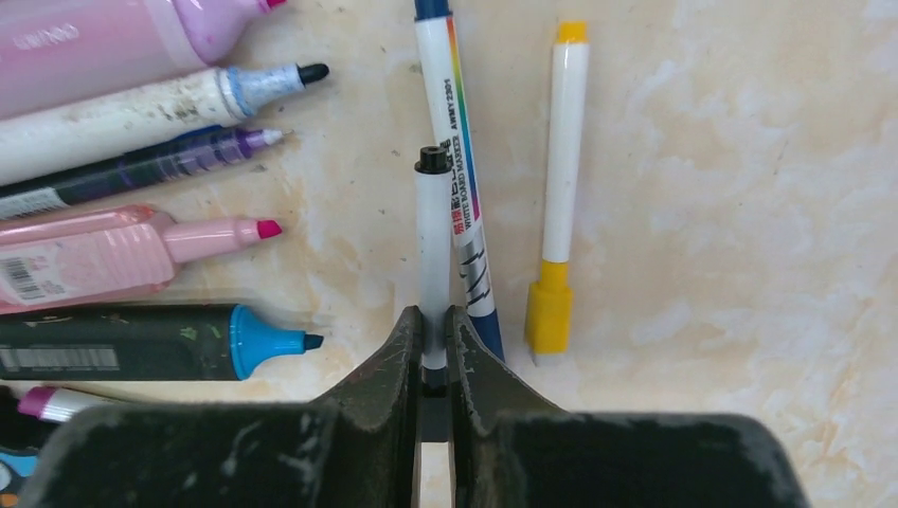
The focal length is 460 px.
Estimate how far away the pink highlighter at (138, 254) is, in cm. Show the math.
Actual span ≈ 2.7 cm
Opposite edges: (131, 206), (144, 294)
Apparent span = √((144 - 131)² + (294 - 206)²) = 89 px
Distance from the camera = focal length × actual span / apparent span = 460 × 2.7 / 89 = 14.0 cm
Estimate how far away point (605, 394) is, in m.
0.194
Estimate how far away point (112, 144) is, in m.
0.117
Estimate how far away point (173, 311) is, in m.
0.141
